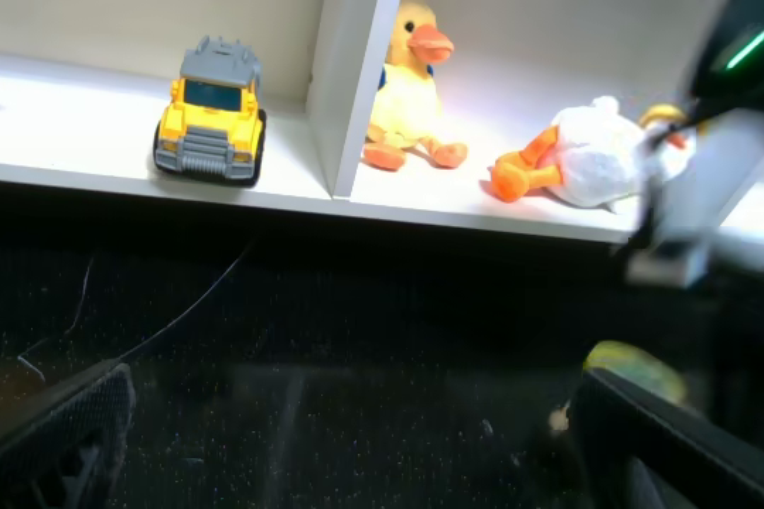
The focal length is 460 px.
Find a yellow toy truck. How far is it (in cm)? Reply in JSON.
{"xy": [210, 133], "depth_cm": 25.2}
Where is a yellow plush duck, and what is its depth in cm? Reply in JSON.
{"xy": [405, 122], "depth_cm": 35.8}
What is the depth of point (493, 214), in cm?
32.8
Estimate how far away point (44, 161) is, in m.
0.266
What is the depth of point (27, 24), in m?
0.389
